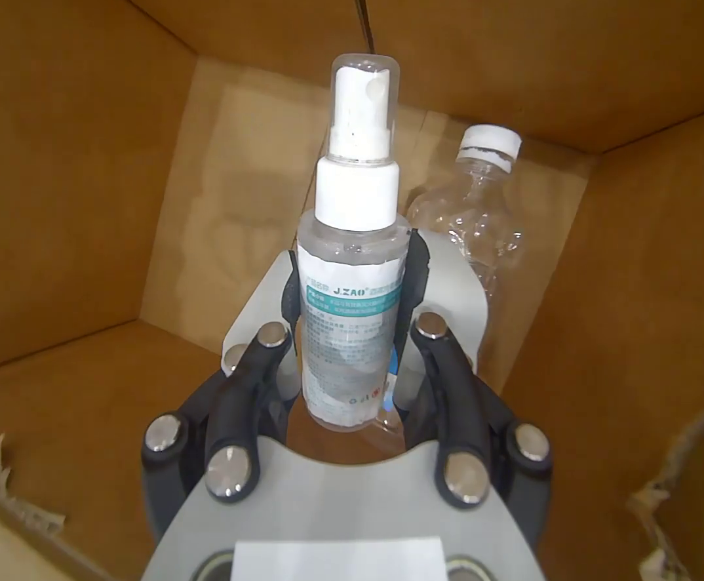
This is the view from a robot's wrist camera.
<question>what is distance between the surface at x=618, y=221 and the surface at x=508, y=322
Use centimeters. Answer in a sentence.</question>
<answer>The real-world distance between the surface at x=618, y=221 and the surface at x=508, y=322 is approximately 8.8 cm.</answer>
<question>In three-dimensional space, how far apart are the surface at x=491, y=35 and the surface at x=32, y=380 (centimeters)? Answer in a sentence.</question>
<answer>A string stretched from the surface at x=491, y=35 to the surface at x=32, y=380 would measure 28.0 cm.</answer>
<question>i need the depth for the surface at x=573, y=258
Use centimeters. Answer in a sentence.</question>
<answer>In camera coordinates, the surface at x=573, y=258 has a depth of 17.4 cm.</answer>
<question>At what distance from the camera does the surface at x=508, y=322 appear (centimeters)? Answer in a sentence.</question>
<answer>Measured from the camera, the surface at x=508, y=322 is 20.6 cm away.</answer>
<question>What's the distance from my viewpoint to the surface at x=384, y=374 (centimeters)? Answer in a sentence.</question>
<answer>Looking through the camera, the surface at x=384, y=374 is about 12.5 cm away.</answer>
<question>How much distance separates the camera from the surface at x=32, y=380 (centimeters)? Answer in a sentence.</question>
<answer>Seen from the camera, the surface at x=32, y=380 lies at a depth of 16.9 cm.</answer>
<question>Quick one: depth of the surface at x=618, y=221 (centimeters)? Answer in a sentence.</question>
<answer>The photo places the surface at x=618, y=221 at a depth of 14.3 cm.</answer>
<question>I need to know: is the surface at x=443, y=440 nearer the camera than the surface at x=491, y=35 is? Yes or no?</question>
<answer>yes</answer>
